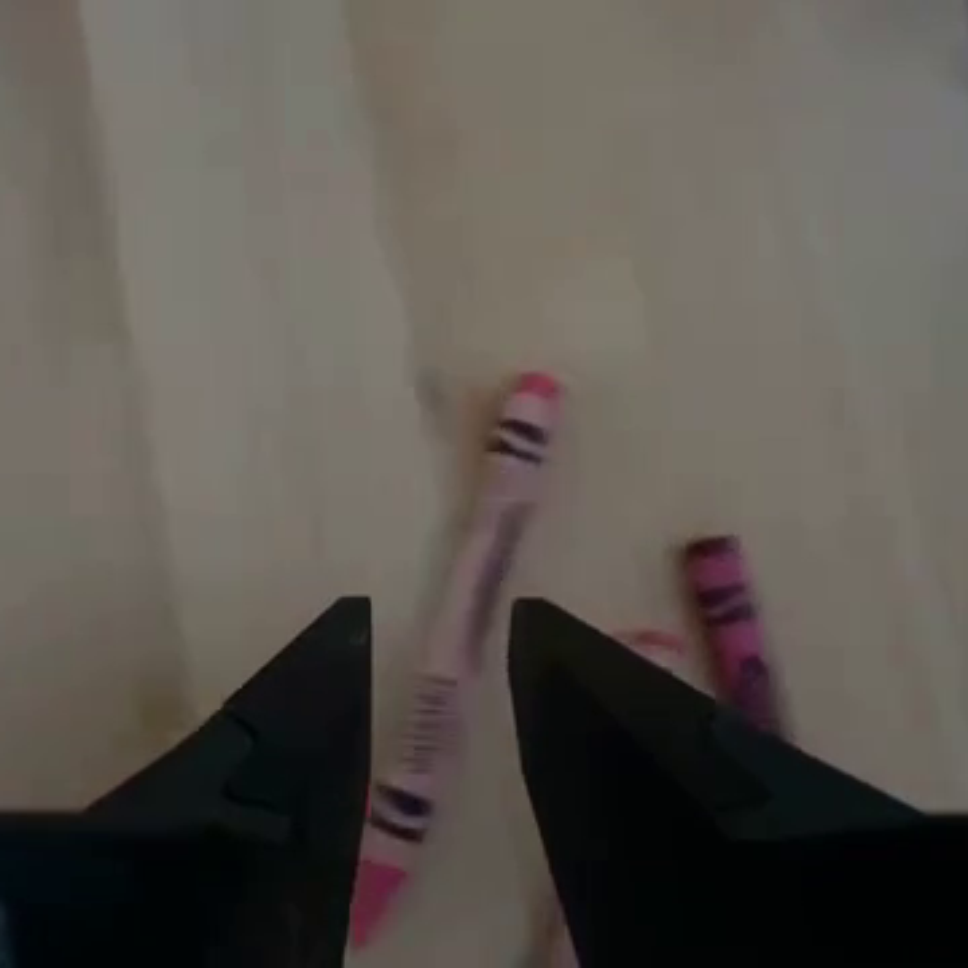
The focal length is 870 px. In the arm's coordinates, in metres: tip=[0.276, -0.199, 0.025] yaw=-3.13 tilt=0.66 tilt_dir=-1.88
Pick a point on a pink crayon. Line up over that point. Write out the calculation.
Pink crayon: at (485, 512)
Where the gripper would land: (396, 662)
Gap right in the image ~ 0.015 m
Gap up in the image ~ 0.025 m
Image right, in the arm's axes = (cos(yaw), sin(yaw)) = (cos(-3.13), sin(-3.13)) = (-1.000, -0.012)
Image up, in the arm's axes = (-sin(yaw), cos(yaw)) = (0.012, -1.000)
Move = gap right * image right + gap up * image up = 0.015 * (-1.000, -0.012) + 0.025 * (0.012, -1.000) = (-0.015, -0.025) m
New position = tip + move = (0.276, -0.199) + (-0.015, -0.025) = (0.261, -0.224) m
Distance to move = sqrt((-0.015)**2 + (-0.025)**2) = 0.029 m
Lined up before the move (within 0.02 m)? 0.029 >= 0.02, so no
